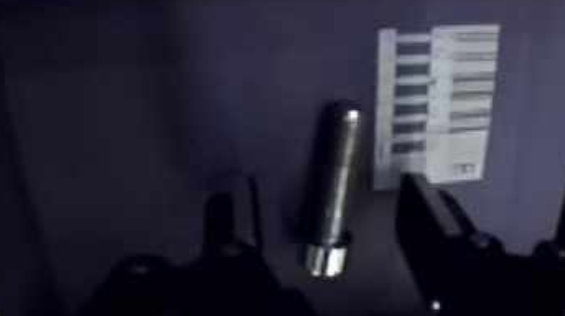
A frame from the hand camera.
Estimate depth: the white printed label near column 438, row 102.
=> About 18 centimetres.
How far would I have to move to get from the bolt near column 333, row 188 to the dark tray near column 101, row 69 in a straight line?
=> The distance is about 7 centimetres.
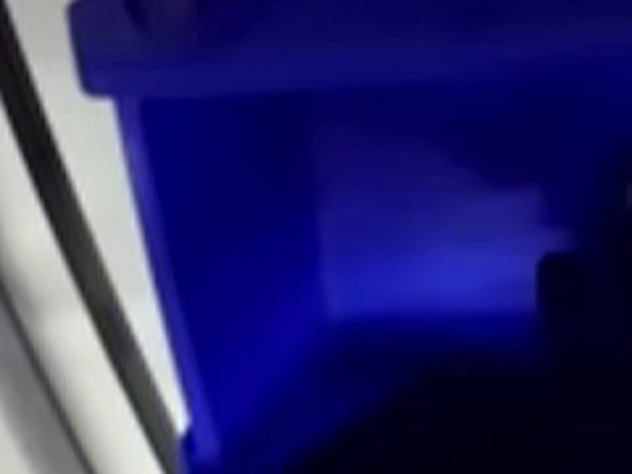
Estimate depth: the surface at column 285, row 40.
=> About 12 centimetres.
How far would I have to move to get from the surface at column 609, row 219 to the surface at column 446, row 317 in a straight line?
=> The distance is about 4 centimetres.
